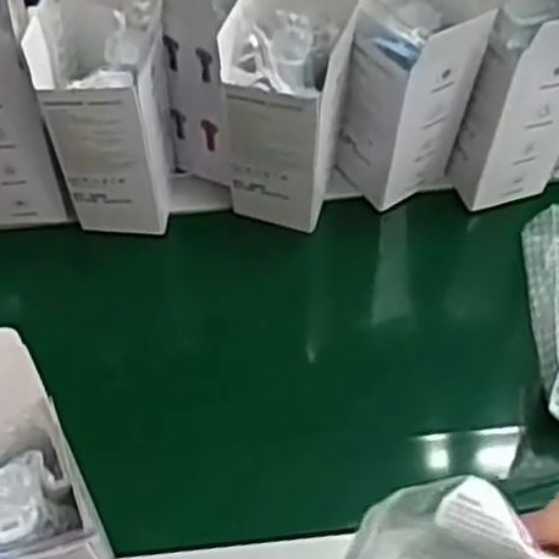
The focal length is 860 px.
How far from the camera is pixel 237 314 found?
901 millimetres

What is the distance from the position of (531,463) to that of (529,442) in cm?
1.6

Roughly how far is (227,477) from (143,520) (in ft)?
0.35

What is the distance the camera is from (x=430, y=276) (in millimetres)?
846

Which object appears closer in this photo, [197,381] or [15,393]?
[15,393]

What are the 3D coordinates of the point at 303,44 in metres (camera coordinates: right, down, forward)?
(0.016, -0.164, 0.620)

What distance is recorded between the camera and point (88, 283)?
842 millimetres

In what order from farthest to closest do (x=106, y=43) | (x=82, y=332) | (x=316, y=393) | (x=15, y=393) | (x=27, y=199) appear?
1. (x=316, y=393)
2. (x=82, y=332)
3. (x=27, y=199)
4. (x=106, y=43)
5. (x=15, y=393)

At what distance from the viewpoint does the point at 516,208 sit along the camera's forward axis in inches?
30.09

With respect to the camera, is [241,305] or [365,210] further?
[241,305]

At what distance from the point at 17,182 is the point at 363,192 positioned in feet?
0.96

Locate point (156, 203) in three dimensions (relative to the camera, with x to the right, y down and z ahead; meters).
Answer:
(-0.100, -0.062, 0.709)

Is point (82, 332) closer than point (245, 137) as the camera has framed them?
No

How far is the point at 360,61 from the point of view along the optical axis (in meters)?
0.66

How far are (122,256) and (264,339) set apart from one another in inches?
7.02

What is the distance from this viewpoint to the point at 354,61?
666 mm

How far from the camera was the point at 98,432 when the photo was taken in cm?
92.0

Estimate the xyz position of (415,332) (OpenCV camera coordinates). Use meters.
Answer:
(0.140, 0.055, 0.888)

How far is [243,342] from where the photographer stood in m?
0.92

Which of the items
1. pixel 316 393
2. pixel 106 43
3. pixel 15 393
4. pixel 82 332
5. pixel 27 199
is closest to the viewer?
pixel 15 393

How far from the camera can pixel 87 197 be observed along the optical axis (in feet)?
2.30

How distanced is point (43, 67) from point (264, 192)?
19.6 cm

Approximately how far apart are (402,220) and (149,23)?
31.4 cm
